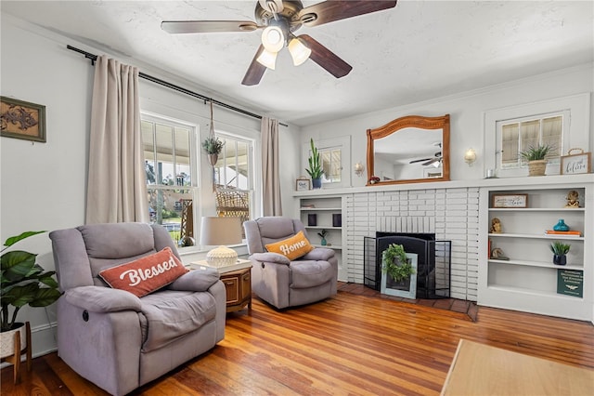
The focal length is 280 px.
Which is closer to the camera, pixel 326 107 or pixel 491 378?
pixel 491 378

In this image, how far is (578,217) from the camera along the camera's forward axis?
9.87 feet

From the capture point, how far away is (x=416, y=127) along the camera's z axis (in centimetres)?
394

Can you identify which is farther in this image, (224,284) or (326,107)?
(326,107)

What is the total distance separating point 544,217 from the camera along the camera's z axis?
126 inches

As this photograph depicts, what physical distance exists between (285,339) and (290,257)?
47.1 inches

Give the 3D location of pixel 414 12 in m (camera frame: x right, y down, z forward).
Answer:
(0.86, -1.36, 2.08)

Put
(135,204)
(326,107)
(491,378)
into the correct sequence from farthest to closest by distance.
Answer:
(326,107) → (135,204) → (491,378)

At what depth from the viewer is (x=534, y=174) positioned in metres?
3.09

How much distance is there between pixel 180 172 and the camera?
11.0 ft

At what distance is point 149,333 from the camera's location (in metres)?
1.74

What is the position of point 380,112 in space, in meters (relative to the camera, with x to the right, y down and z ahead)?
(1.26, -1.27, 4.26)

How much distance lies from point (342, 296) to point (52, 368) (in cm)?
284

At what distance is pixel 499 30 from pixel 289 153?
10.4 feet

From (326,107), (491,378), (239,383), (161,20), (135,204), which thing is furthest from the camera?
(326,107)

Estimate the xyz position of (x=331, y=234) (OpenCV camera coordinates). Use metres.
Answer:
(0.59, 0.62, 4.80)

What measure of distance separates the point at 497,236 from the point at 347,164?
87.6 inches

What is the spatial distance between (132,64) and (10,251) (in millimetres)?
1890

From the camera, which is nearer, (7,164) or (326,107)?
(7,164)

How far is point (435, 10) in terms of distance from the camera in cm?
206

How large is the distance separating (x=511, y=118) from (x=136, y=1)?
391cm

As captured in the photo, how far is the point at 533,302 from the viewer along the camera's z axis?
10.0 ft

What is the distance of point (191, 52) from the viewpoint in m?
2.64
